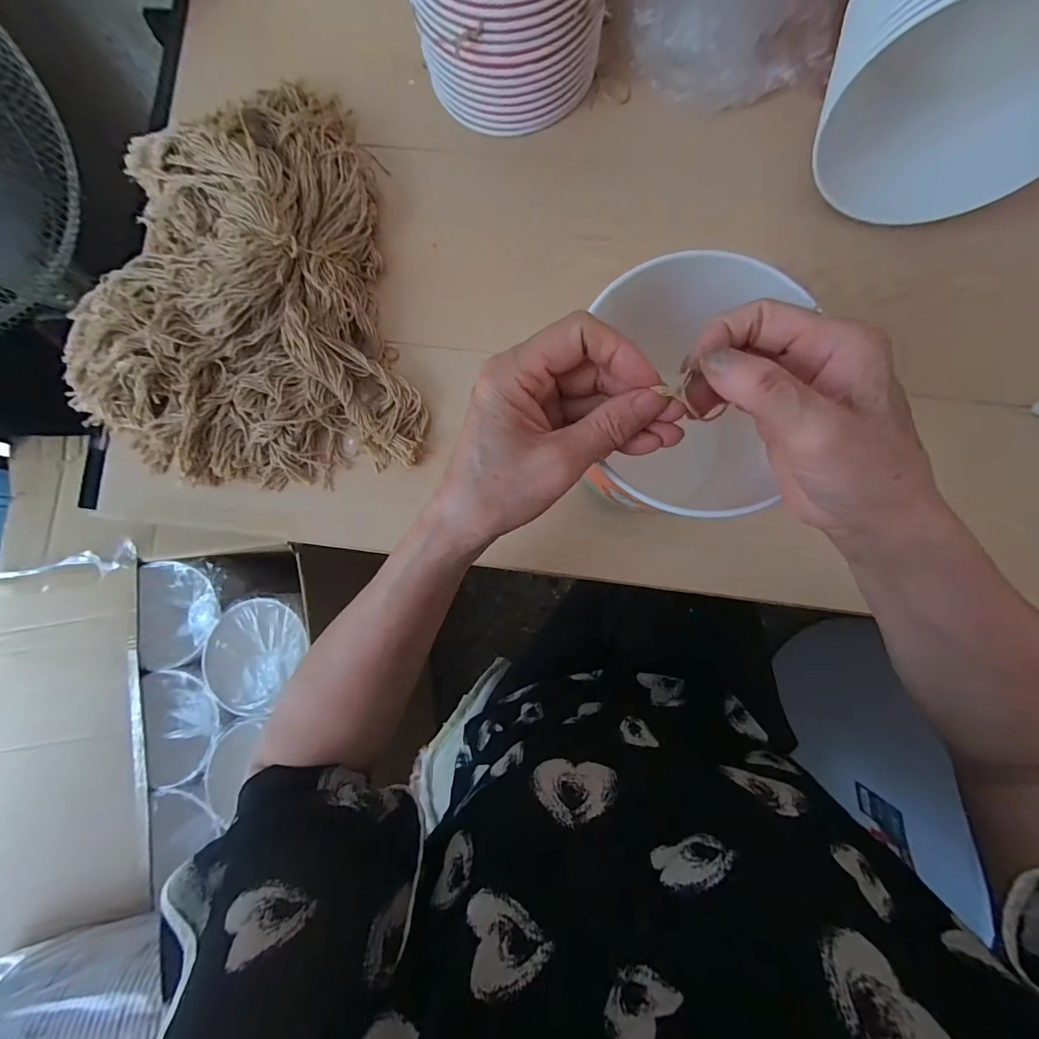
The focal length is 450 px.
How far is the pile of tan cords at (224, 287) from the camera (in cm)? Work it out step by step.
Edges: (282, 83), (282, 490)
Real size ≈ 36.1 cm
Apparent size = 490 - 83 = 407 px
Distance = focal length · real size / apparent size = 450 · 36.1 / 407 = 39.9 cm
